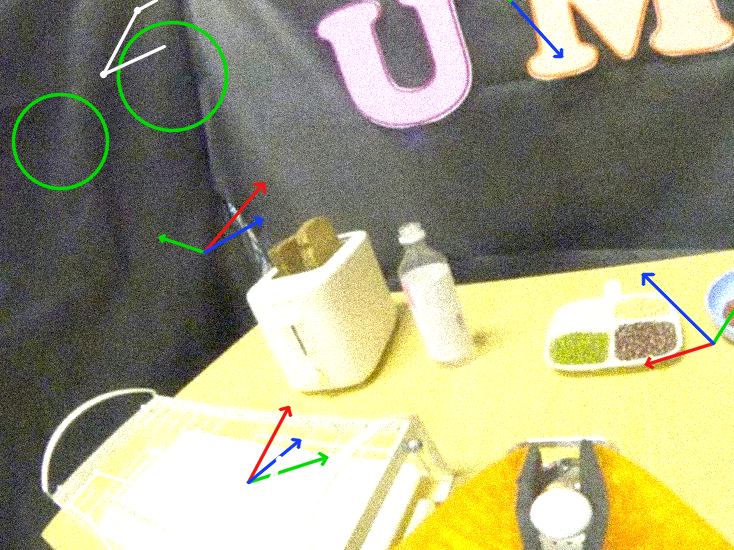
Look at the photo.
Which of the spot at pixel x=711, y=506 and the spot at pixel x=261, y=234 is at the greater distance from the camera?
Between the spot at pixel x=711, y=506 and the spot at pixel x=261, y=234, the greater distance from the camera belongs to the spot at pixel x=261, y=234.

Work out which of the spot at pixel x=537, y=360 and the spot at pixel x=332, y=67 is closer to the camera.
In the depth comparison of the spot at pixel x=537, y=360 and the spot at pixel x=332, y=67, the closer one is the spot at pixel x=537, y=360.

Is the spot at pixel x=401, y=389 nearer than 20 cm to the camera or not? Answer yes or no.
No.

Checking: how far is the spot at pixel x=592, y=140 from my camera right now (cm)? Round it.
Seen from the camera, the spot at pixel x=592, y=140 lies at a depth of 67 cm.

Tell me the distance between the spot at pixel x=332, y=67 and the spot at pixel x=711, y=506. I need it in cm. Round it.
The spot at pixel x=332, y=67 and the spot at pixel x=711, y=506 are 94 cm apart.

